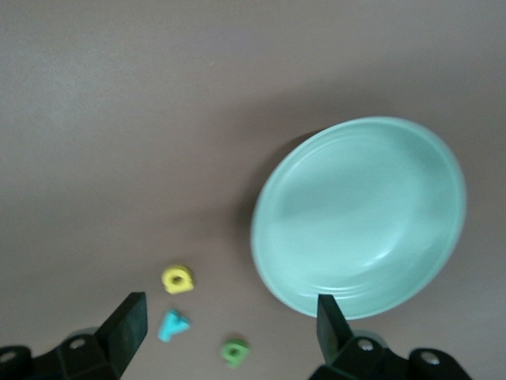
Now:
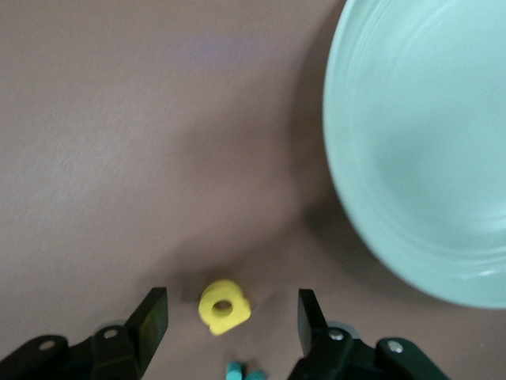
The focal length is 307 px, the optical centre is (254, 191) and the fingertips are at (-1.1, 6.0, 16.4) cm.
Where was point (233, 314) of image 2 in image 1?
[183, 285]
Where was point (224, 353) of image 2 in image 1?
[170, 304]
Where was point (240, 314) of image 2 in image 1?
[187, 286]
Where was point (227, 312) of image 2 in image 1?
[179, 283]
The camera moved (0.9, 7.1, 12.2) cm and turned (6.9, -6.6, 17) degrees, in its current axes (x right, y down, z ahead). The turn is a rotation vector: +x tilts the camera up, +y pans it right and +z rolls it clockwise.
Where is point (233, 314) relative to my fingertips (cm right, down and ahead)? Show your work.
Same point in image 1: (183, 285)
Lens distortion: small
Without the rotation = (183, 285) rotated by (-6.9, 6.6, -17) degrees = (253, 337)
Parallax in y = 337 - 314 = 23 px
Pixels from centre = 337 - 191 = 146 px
Depth = (focal length × move down - pixels from centre × move ahead) / parallax = (307 × 7.1 - 146 × 12.2) / 23 = (2179.7 - 1781.2) / 23 = 398.5 / 23 = 17.3 cm
Right of the camera = (x - centre x) × depth / focal length = (233 - 254) × 17.3 / 307 = -1.2 cm
Down from the camera = (y - centre y) × depth / focal length = (314 - 191) × 17.3 / 307 = 6.9 cm
Offset = (right, down, depth) - fingertips = (-1.2, 6.9, 17.3) - (-1.1, 6.0, 16.4) = (-0.1, 0.9, 0.9) cm
Would the fingertips close on that exact spot? maybe
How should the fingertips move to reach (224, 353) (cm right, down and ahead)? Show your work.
Same point in image 1: (170, 304)
Lens distortion: small
Without the rotation = (170, 304) rotated by (-6.9, 6.6, -17) degrees = (246, 361)
Parallax in x = 246 - 224 = 22 px
Pixels from centre = 246 - 254 = -8 px
Depth = (focal length × move right - pixels from centre × move ahead) / parallax = (307 × 0.9 - (-8) × 12.2) / 22 = (276.3 - (-97.6)) / 22 = 373.9 / 22 = 17.0 cm
Right of the camera = (x - centre x) × depth / focal length = (224 - 254) × 17.0 / 307 = -1.7 cm
Down from the camera = (y - centre y) × depth / focal length = (353 - 191) × 17.0 / 307 = 9.0 cm
Offset = (right, down, depth) - fingertips = (-1.7, 9.0, 17.0) - (-1.1, 6.0, 16.4) = (-0.6, 3.0, 0.6) cm
Would the fingertips close on that exact spot? no
